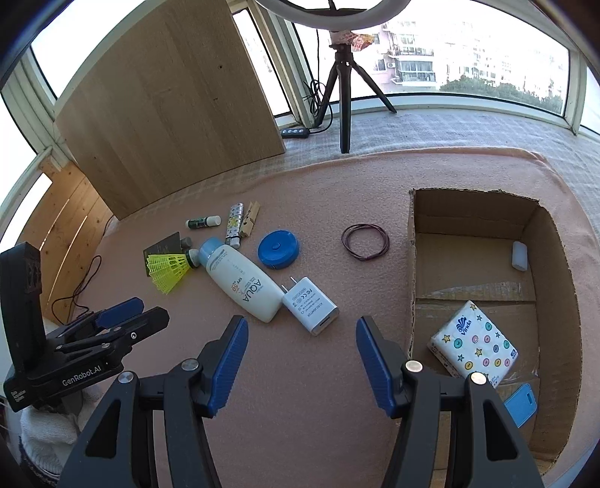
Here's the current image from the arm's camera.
Input: If the box at (463, 234) were pushed a little toward the right edge of the frame, would it get farther from the centre?
Output: yes
Input: If the image were mistakenly rotated 180 degrees, which side of centre would the box at (463, 234) land on, right or left?
Output: left
